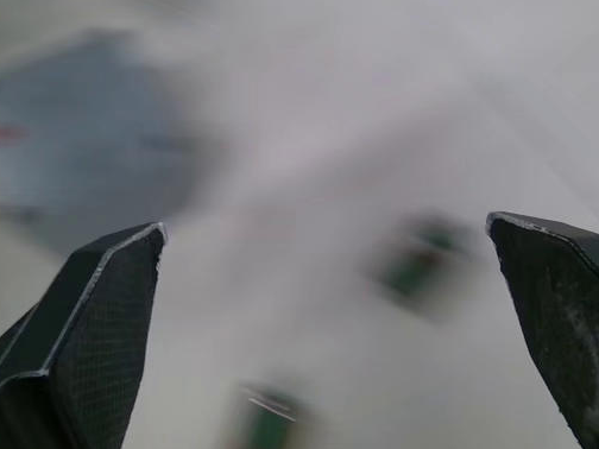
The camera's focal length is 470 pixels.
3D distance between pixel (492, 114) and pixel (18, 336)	24 cm.
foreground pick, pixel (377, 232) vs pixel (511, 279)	Pixel (511, 279).
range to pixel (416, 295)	20 cm.
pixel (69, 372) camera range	6 cm.
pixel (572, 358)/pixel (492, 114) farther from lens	Pixel (492, 114).
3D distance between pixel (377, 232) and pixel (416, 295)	3 cm.
